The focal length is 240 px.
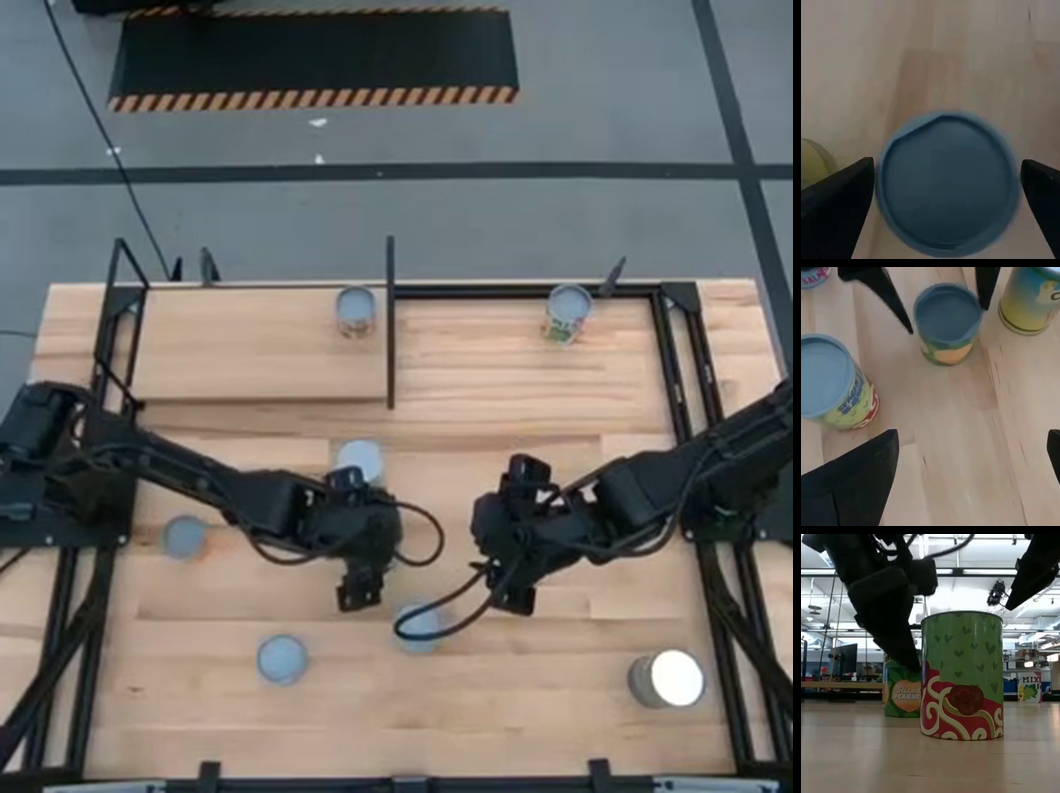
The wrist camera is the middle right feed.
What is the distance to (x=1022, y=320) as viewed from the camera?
10.11 inches

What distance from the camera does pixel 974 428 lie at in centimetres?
25.1

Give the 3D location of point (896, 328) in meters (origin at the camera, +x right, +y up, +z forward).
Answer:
(-0.038, 0.079, 0.286)

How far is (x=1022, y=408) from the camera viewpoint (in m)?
0.255

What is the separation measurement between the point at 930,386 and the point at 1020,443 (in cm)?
11.3

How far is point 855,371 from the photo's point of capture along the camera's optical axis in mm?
190

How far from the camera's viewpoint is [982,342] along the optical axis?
0.278 m

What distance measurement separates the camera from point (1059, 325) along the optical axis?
28.1 cm

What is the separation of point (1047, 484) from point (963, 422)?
10.6 cm

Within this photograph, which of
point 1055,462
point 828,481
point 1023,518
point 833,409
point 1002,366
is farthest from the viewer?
point 1002,366

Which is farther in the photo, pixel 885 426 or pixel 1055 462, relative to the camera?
pixel 885 426

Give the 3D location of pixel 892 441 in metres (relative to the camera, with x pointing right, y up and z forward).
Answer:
(-0.014, -0.018, 0.097)

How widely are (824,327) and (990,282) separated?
0.193 m

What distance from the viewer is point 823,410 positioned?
17.5 cm

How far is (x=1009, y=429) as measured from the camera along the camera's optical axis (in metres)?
0.250

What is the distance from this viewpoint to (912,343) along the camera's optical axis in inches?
11.02

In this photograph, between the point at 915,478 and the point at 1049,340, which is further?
the point at 1049,340

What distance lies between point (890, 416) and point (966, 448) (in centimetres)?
8.5

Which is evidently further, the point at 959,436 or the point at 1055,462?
the point at 959,436

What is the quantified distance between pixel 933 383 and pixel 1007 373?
8.3cm

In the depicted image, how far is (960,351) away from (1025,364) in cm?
8.4

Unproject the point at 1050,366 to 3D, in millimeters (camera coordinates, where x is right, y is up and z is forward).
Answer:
(139, 34, 267)

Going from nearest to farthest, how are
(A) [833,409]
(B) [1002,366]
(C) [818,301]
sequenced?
1. (A) [833,409]
2. (B) [1002,366]
3. (C) [818,301]
